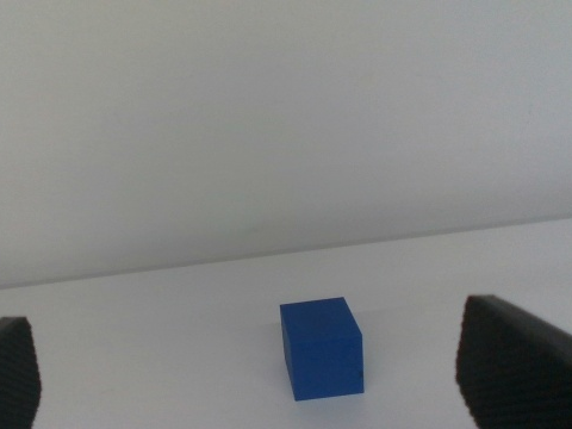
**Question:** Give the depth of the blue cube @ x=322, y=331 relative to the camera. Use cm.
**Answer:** 37.4

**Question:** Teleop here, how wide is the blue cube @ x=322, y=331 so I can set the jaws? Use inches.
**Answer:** 2.1

